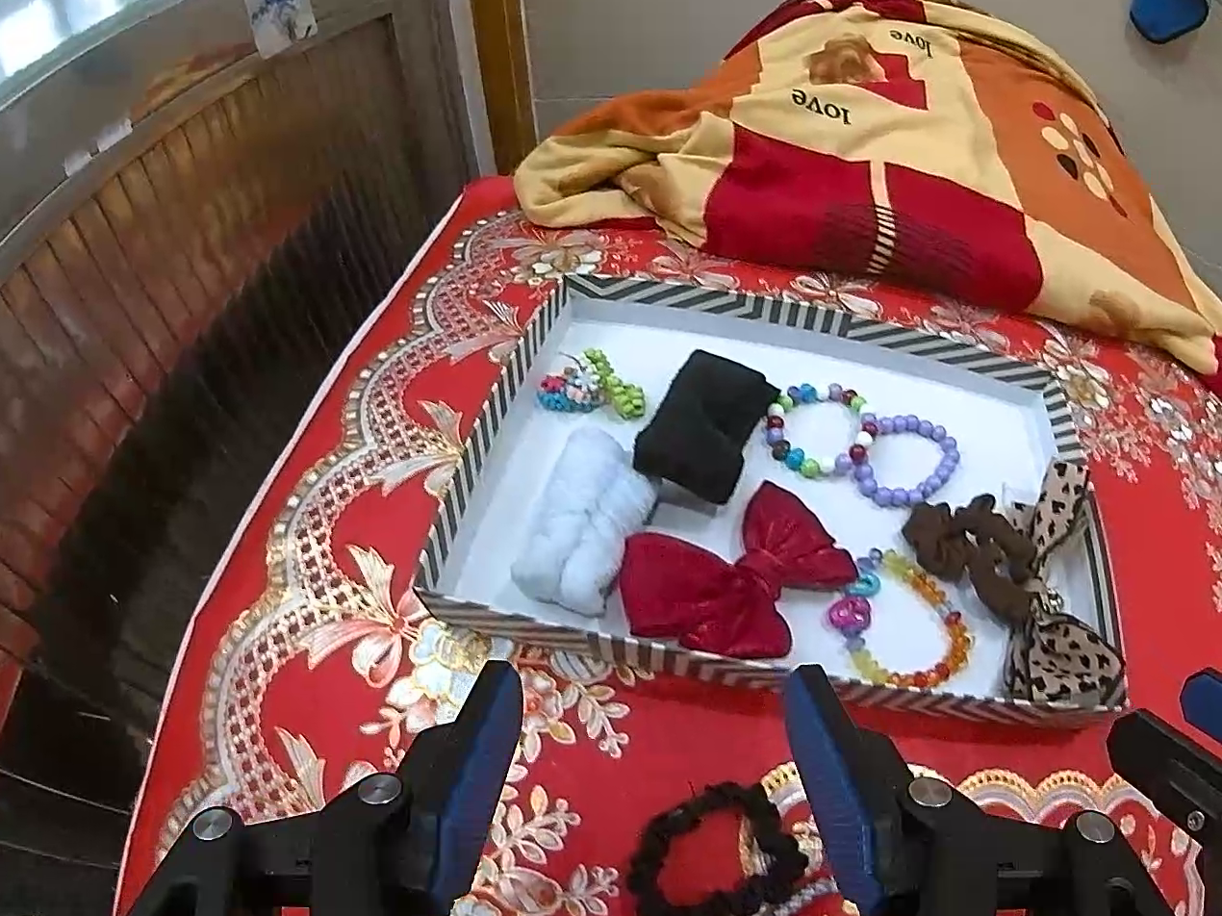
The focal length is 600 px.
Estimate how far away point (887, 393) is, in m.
0.34
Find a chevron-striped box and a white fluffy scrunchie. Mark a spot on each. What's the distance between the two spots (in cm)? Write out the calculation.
Chevron-striped box: pixel (1007, 413), depth ~ 33.6 cm
White fluffy scrunchie: pixel (586, 518), depth ~ 24.7 cm
Gap across the image ~ 27.4 cm
Depth gap = 33.6 - 24.7 = 8.9 cm
Straight-line distance = sqrt(gap across the image**2 + depth gap**2) = sqrt(27.4**2 + 8.9**2) = 28.8 cm
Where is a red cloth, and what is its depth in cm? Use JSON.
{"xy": [703, 599], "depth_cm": 24.5}
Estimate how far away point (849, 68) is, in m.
0.43
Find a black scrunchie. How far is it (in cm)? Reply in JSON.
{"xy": [719, 908], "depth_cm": 19.5}
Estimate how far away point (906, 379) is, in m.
0.35
